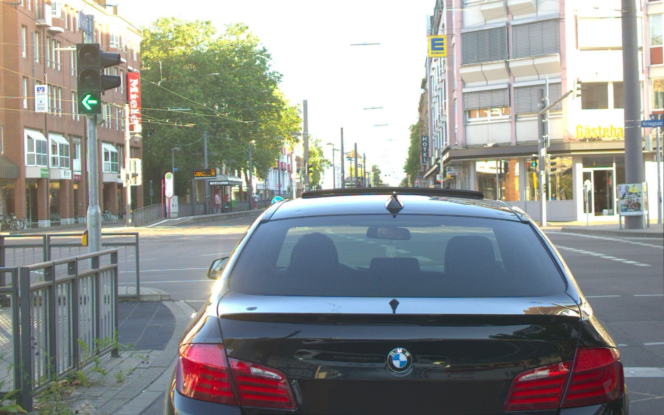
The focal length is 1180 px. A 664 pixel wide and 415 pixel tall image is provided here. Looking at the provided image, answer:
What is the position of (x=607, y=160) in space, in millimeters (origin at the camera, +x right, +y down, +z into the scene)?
(15571, -2388, 66356)

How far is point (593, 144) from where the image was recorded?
55.4 metres

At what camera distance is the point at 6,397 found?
25.2 ft

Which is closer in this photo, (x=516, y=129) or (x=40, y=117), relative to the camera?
(x=516, y=129)

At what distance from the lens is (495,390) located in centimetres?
380

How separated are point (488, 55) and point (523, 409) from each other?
61.9 meters

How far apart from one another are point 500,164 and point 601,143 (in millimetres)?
15823

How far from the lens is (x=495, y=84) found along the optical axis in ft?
195

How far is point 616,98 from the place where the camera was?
62.5 meters

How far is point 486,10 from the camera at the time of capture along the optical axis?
60120 millimetres

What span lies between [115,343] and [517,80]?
1985 inches

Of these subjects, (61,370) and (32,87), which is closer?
(61,370)

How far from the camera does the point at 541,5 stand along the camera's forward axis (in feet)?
188

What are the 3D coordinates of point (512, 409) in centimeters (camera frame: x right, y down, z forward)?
(59, 67, 385)

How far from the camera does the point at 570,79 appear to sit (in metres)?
56.1

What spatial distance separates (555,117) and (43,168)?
35971 millimetres

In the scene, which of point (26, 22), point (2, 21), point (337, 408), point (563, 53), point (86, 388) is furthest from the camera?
point (26, 22)

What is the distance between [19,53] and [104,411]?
232 feet

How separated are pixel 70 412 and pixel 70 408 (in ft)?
0.56

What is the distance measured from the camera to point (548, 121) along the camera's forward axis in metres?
57.4

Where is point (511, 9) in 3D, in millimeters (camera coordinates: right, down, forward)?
(8956, -9482, 58515)

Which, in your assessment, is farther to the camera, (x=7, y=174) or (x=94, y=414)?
(x=7, y=174)

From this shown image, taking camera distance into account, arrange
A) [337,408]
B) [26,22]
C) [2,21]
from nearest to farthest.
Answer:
[337,408] → [2,21] → [26,22]
